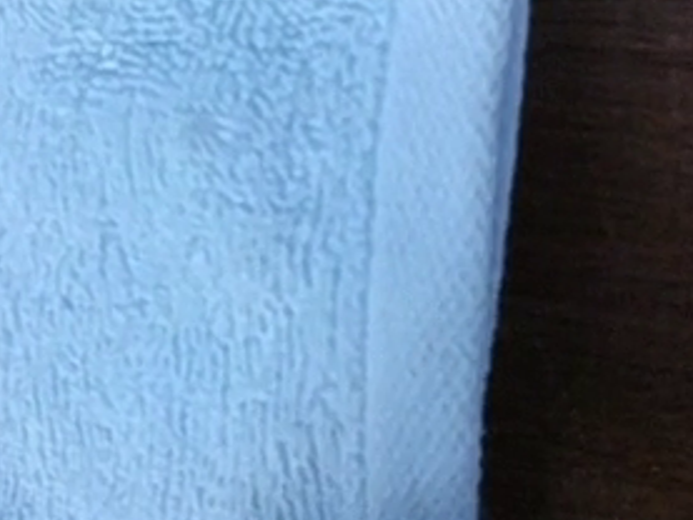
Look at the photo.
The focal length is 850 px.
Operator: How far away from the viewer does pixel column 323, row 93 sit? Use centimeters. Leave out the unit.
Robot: 8.7
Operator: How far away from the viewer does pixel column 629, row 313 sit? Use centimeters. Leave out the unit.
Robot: 8.7
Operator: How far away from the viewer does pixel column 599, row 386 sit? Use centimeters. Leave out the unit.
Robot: 8.9
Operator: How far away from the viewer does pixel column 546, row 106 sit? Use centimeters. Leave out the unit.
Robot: 8.7
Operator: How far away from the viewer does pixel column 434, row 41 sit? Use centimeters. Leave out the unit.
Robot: 8.2
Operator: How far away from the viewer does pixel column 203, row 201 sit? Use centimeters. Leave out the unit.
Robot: 9.2
